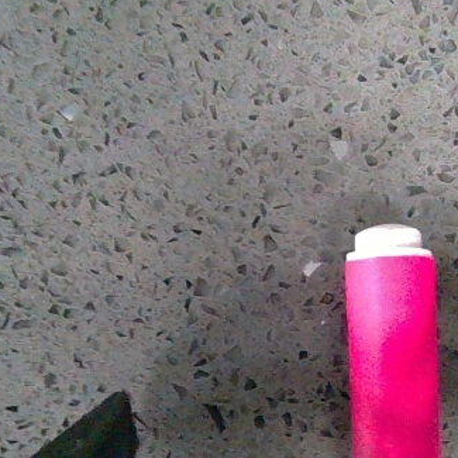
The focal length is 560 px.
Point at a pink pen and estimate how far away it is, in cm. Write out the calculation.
Location: (389, 279)
Opposite edges: (351, 423), (438, 420)
Size in the image = sqrt((438 - 351)**2 + (423 - 420)**2) = 87 px
True size ~ 1.4 cm
Depth = focal length * true size / size in the image = 560 * 1.4 / 87 = 9.0 cm
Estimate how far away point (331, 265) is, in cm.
10.3
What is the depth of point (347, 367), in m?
0.102
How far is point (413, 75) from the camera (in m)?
0.103
